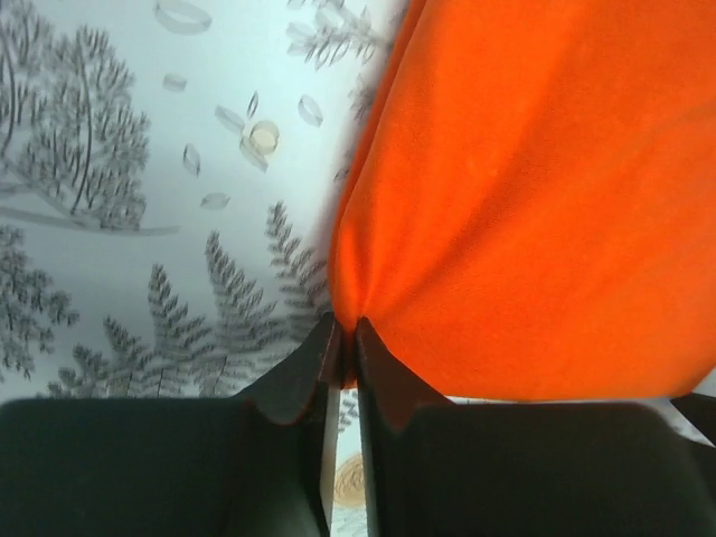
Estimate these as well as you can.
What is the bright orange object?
It is a piece of cloth.

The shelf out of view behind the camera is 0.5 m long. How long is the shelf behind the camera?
The shelf is 0.5 m long.

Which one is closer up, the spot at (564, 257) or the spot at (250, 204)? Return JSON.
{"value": "spot at (250, 204)"}

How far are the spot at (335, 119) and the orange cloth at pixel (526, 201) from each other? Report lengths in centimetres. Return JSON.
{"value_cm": 7.0}

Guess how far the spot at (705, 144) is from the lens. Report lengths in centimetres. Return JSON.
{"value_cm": 15.8}

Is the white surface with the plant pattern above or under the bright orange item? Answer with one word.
Under

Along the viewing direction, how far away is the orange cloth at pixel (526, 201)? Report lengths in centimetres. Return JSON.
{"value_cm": 14.4}

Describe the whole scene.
Two dark gripper fingers come in from the bottom and pinch the edge of an orange cloth. The cloth spreads out to the upper right over a white surface printed with grey trees, ferns and leaves.

